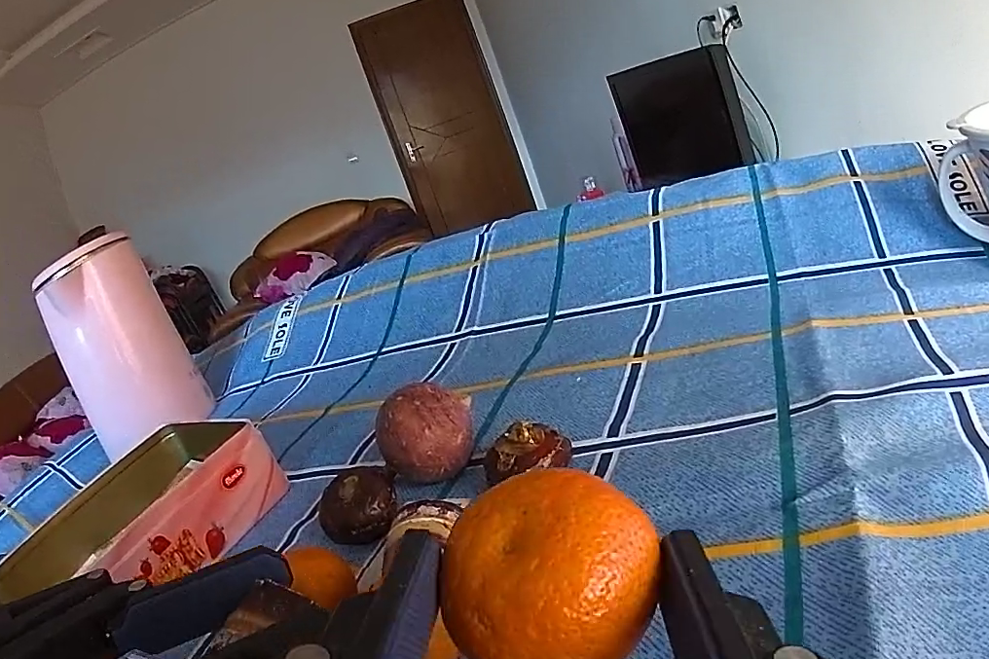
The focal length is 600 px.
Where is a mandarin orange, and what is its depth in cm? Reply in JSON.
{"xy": [551, 577], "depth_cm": 10.1}
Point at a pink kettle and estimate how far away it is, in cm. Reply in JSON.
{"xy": [116, 348], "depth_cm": 45.5}
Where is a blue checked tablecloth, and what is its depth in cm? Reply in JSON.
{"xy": [977, 499], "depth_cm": 15.8}
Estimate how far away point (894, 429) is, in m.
0.20
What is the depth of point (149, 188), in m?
3.58
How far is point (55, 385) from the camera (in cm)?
248.7
